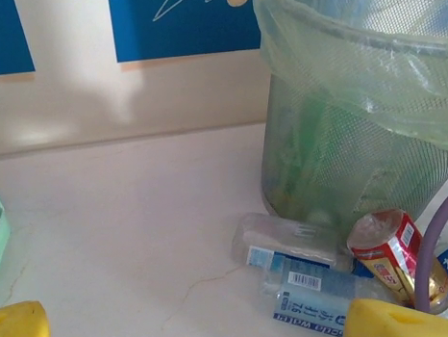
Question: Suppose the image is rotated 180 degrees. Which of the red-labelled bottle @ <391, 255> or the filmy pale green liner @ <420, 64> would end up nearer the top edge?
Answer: the red-labelled bottle

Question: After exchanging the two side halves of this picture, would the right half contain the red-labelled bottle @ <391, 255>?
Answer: no

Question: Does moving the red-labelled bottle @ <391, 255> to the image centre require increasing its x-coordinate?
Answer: no

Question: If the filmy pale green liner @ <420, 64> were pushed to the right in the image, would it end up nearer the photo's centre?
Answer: no

